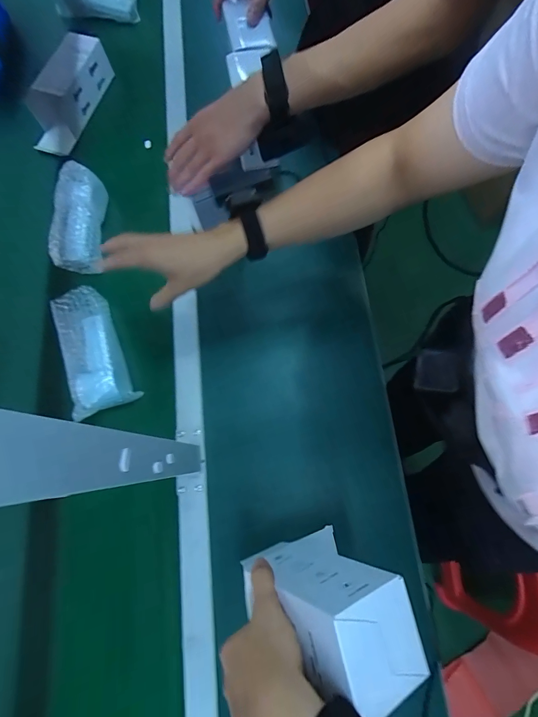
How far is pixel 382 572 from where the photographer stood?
288mm

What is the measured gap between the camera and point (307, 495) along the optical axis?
60.2 centimetres

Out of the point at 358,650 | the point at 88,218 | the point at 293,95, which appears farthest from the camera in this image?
the point at 88,218

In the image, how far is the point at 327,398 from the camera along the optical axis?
2.131 ft

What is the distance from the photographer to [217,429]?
64.0cm

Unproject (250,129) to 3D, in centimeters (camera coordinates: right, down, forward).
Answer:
(-2.2, -27.6, 42.0)

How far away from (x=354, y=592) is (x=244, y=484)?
367 millimetres

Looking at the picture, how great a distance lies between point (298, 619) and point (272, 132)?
0.511 m

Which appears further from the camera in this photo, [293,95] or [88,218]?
[88,218]

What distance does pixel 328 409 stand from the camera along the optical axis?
2.124 ft

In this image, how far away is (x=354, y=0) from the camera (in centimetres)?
43.5

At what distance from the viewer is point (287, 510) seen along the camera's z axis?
593 millimetres

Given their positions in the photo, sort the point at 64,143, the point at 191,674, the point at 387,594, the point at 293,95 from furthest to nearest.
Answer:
1. the point at 64,143
2. the point at 191,674
3. the point at 293,95
4. the point at 387,594

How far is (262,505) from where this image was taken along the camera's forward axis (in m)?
0.599

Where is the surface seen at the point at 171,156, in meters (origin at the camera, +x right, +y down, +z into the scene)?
(-0.136, -0.282, 0.486)

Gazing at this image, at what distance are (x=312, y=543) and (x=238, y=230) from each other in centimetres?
36.7

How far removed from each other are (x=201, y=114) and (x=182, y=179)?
80 mm

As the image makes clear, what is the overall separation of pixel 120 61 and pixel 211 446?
35.34 inches

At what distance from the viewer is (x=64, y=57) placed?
2.140 ft

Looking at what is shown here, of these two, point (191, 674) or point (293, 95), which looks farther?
point (191, 674)

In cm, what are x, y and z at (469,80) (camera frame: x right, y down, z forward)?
(15.3, -21.2, 26.5)

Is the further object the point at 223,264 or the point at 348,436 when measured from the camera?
the point at 348,436

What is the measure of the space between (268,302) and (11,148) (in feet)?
1.811
